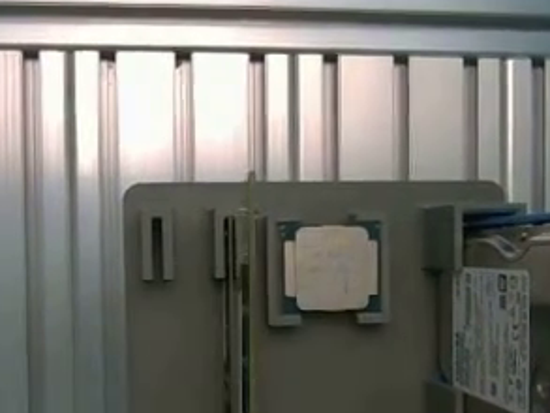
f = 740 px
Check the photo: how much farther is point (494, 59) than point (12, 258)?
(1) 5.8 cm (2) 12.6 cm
(1) 5.8 cm
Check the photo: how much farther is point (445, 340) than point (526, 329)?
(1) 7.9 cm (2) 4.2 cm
(1) 7.9 cm
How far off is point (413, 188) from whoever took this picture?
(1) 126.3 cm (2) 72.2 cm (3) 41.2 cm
(3) 41.2 cm
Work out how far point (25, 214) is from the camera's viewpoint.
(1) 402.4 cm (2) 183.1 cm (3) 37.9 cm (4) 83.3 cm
(3) 37.9 cm
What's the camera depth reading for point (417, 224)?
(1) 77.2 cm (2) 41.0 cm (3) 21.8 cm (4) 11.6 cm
(2) 41.0 cm
